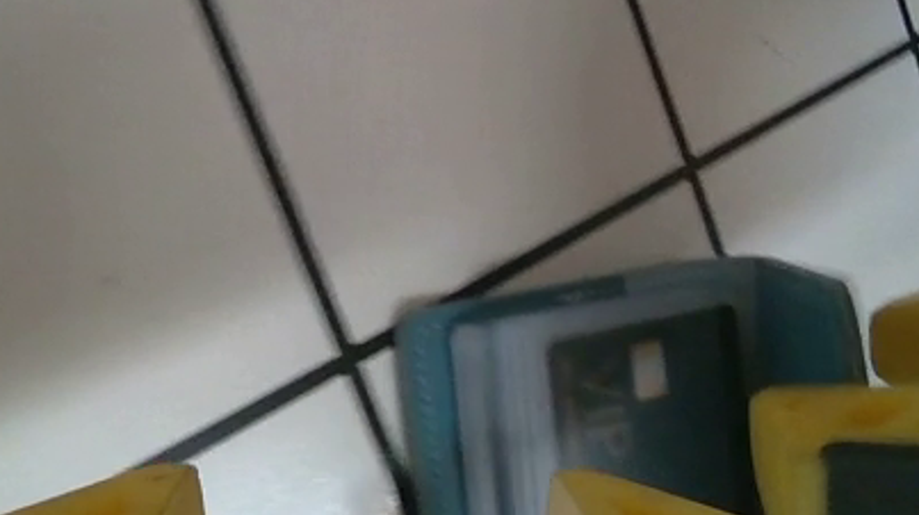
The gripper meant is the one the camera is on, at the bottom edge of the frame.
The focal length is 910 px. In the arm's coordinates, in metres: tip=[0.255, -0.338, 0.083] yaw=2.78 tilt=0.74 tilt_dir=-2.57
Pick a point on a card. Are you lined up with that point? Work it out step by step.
Card: pixel (641, 386)
Where the gripper would land if lowered vertically: (173, 418)
Gap right in the image ≈ 0.099 m
Gap up in the image ≈ 0.002 m
Image right, in the arm's axes = (cos(yaw), sin(yaw)) = (cos(2.78), sin(2.78)) = (-0.935, 0.354)
Image up, in the arm's axes = (-sin(yaw), cos(yaw)) = (-0.354, -0.935)
Move = gap right × image right + gap up × image up = 0.099 × (-0.935, 0.354) + 0.002 × (-0.354, -0.935) = (-0.093, 0.033) m
Goal = tip + move = (0.255, -0.338) + (-0.093, 0.033) = (0.162, -0.305) m
Length of the move = √((-0.093)² + 0.033²) = 0.099 m
Lined up (within 0.02 m)? 0.099 ≥ 0.02, so no
